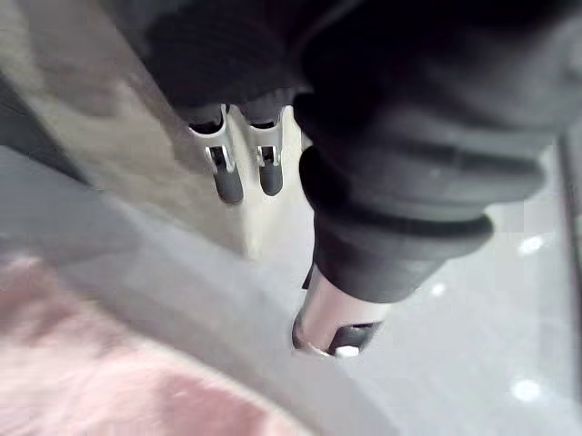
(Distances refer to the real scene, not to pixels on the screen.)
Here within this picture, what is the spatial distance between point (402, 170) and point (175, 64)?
0.072 m

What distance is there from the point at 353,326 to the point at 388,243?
4.4 cm

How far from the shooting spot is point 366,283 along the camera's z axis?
0.262 feet

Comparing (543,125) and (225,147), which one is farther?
(225,147)

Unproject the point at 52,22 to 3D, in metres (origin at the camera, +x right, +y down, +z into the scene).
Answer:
(-0.111, -0.093, 0.119)

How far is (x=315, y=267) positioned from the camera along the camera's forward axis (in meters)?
0.091

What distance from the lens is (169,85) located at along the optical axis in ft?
0.294

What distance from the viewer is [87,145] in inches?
7.37

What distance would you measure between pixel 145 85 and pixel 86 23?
30 mm

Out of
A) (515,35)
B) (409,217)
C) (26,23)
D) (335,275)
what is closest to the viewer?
(515,35)

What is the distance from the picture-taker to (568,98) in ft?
0.144

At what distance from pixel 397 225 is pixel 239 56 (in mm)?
61

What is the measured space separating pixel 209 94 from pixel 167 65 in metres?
0.014

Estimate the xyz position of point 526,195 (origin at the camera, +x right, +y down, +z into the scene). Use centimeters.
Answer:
(4.9, -0.8, 6.1)

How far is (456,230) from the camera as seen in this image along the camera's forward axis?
0.063m

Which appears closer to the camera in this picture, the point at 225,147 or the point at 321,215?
the point at 321,215

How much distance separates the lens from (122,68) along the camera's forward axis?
127 mm

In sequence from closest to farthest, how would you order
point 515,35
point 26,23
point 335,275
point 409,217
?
point 515,35, point 409,217, point 335,275, point 26,23

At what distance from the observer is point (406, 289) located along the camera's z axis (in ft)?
0.265

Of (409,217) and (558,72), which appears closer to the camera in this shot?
(558,72)

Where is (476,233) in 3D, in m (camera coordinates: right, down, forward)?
(0.040, 0.001, 0.064)

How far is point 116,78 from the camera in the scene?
0.435 ft

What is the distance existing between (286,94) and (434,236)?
71mm
